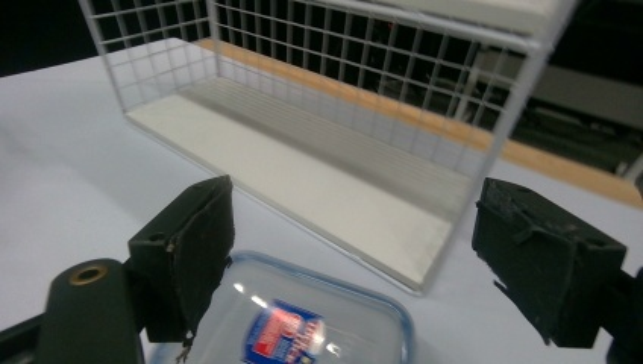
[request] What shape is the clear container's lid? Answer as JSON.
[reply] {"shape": "rectangle with rounded corners"}
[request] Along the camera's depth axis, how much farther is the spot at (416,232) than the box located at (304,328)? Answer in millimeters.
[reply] 110 millimeters
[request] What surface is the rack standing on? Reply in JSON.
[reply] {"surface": "white tabletop"}
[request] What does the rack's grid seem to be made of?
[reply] White-coated metal wire
